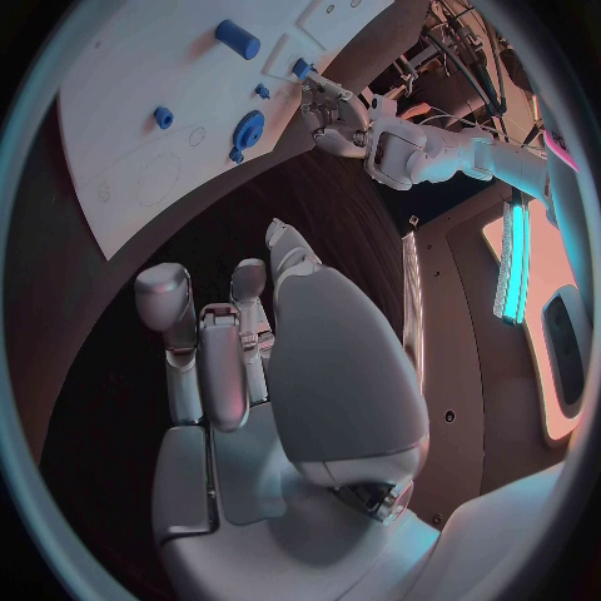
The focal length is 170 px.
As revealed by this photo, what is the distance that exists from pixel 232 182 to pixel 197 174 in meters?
0.165

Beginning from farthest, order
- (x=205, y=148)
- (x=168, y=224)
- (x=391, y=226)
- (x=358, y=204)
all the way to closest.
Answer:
1. (x=391, y=226)
2. (x=358, y=204)
3. (x=168, y=224)
4. (x=205, y=148)

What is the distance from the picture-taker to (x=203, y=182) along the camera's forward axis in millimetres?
238

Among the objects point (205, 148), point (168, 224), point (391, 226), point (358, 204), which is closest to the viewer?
point (205, 148)

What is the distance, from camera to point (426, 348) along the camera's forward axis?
5.204 feet

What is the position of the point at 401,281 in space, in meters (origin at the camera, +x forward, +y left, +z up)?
(2.280, -1.601, 0.231)

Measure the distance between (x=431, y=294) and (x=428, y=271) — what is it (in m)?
0.377

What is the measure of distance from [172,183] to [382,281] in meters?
1.883

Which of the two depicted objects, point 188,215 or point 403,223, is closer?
point 188,215

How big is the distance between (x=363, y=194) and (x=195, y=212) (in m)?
2.050

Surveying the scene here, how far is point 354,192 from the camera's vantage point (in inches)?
64.32

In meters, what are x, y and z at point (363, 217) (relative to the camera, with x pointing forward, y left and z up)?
(1.665, -0.731, 0.720)

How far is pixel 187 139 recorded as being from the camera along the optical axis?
141 millimetres

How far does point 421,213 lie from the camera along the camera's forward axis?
242.9cm

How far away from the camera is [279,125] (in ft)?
0.962

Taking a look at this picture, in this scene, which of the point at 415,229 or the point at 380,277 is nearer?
the point at 380,277

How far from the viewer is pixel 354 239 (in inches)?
55.11

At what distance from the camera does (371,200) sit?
198.4 cm

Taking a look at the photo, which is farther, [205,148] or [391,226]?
[391,226]

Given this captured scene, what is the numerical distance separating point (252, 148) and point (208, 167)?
4.54 inches

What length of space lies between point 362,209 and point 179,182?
1.860 meters

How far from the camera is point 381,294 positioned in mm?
1614

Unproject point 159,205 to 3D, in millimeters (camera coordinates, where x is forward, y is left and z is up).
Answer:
(179, 195, 107)
